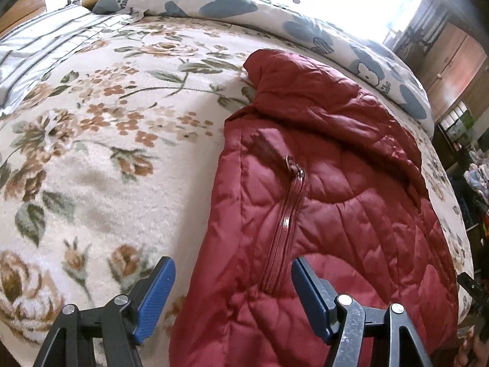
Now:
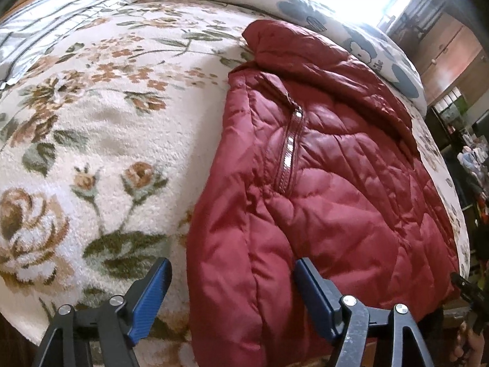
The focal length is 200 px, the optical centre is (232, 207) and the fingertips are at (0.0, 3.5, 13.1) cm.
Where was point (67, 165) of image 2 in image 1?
[58, 237]
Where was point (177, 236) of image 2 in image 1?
[164, 328]
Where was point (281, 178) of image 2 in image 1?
[269, 277]
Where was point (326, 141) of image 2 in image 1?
[326, 215]
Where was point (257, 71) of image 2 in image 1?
[255, 122]
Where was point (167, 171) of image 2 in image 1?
[153, 258]
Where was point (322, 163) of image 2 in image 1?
[318, 246]
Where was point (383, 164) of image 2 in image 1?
[388, 227]
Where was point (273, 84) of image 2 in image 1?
[272, 145]
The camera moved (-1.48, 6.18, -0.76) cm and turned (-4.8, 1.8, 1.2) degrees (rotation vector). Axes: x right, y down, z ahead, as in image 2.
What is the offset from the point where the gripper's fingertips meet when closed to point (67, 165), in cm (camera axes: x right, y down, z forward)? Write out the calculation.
Same point in image 1: (58, 237)
Lens distortion: too large to triangulate
Estimated depth ~ 13.8 cm
Right of the camera ~ -15.6 cm
Down from the camera ~ -4.0 cm
From the fingertips = (right, down, depth) - fingertips = (-15.6, -4.0, 13.8) - (0.0, 3.5, 13.1) = (-15.6, -7.5, 0.7) cm
Is that point where the fingertips would close? no
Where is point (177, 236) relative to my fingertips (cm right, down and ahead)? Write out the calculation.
Same point in image 1: (164, 328)
Lens distortion: too large to triangulate
Estimated depth ~ 14.1 cm
Right of the camera ~ -4.0 cm
Down from the camera ~ 2.2 cm
From the fingertips = (right, down, depth) - fingertips = (-4.0, 2.2, 14.1) - (0.0, 3.5, 13.1) = (-4.0, -1.3, 1.0) cm
Is that point where the fingertips would close? maybe
